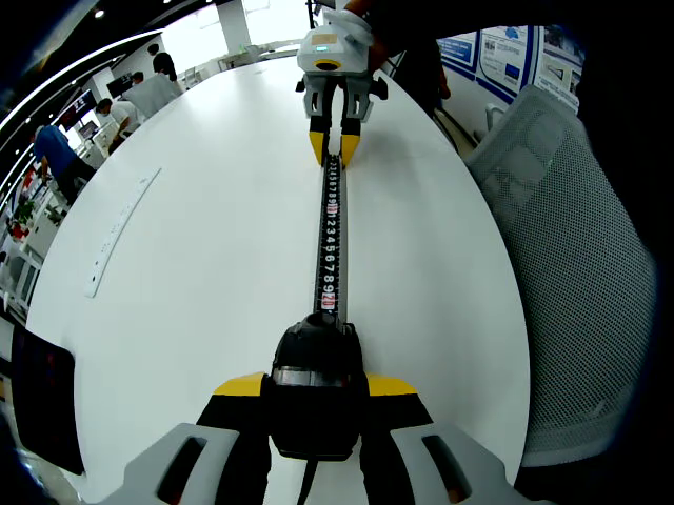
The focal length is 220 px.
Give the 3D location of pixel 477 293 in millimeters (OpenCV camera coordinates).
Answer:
(149, 25, 184)

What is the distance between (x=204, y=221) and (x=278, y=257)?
4.97 inches

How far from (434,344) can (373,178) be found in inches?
8.18

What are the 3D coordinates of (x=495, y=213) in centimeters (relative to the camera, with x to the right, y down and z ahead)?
(23.2, -7.5, 23.8)

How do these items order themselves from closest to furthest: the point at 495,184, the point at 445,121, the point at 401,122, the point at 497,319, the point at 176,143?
the point at 497,319 → the point at 495,184 → the point at 401,122 → the point at 176,143 → the point at 445,121

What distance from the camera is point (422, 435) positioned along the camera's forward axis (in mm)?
52

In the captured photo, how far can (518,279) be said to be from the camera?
201 mm

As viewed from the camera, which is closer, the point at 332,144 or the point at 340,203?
the point at 340,203

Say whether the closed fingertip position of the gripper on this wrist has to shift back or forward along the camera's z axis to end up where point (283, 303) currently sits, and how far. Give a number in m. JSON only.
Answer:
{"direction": "forward", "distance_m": 0.080}

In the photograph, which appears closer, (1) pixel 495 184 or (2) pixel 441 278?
(2) pixel 441 278

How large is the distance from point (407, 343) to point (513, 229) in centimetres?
20.9

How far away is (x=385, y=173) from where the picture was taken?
0.271 meters

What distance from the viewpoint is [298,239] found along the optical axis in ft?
0.749

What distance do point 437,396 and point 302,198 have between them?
24.9cm

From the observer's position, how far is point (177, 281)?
0.217 m

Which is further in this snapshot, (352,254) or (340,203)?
(340,203)

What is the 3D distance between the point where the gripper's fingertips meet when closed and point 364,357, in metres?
0.061

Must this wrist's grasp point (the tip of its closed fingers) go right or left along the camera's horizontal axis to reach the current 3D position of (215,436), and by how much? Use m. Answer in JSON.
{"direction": "left", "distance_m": 0.038}

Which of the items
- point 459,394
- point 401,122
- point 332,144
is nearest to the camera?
point 459,394

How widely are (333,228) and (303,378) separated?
16.4 cm

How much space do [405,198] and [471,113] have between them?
2.060 metres

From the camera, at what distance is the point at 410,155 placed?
0.958ft

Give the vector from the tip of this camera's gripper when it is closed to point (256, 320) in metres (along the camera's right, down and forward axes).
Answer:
(-0.066, -0.012, 0.074)

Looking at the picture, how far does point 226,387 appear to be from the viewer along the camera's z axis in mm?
80

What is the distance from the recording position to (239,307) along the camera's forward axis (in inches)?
7.74

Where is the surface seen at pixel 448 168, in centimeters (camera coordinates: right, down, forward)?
(18.0, -14.7, 27.4)

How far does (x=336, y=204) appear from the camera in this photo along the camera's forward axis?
24.1 centimetres
